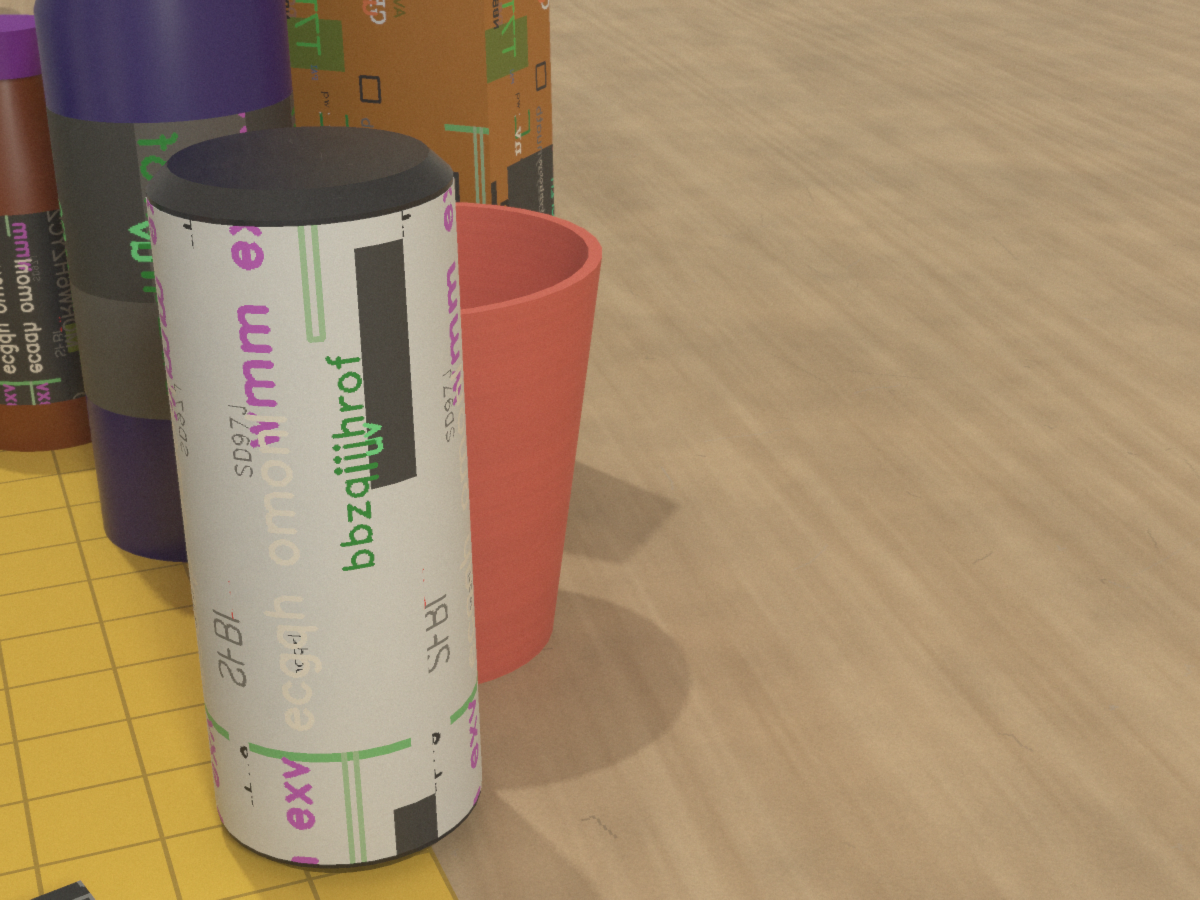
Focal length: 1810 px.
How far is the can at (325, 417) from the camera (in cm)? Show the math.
Real size ~ 13.9 cm
Edges: (292, 127), (378, 867)
Apparent size = sqrt((378 - 292)**2 + (867 - 127)**2) = 745 px
Distance = focal length * real size / apparent size = 1810 * 13.9 / 745 = 33.8 cm
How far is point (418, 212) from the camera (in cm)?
30.2
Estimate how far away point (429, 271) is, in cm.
30.8
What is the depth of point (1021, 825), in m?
0.357
